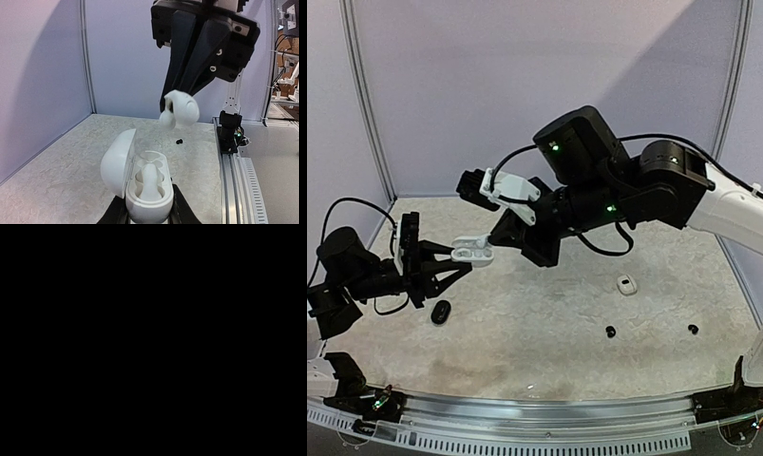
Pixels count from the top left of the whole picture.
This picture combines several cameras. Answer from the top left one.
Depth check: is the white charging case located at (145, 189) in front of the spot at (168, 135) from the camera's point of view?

Yep

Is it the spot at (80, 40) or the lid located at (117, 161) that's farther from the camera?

The spot at (80, 40)

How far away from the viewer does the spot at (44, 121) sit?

63.1 centimeters

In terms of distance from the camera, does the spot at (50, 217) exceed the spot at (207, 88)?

Nope

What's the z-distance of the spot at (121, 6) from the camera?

72.0 centimeters

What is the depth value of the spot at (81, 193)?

39.3 centimeters

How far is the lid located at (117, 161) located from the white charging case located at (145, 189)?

1.9 centimeters

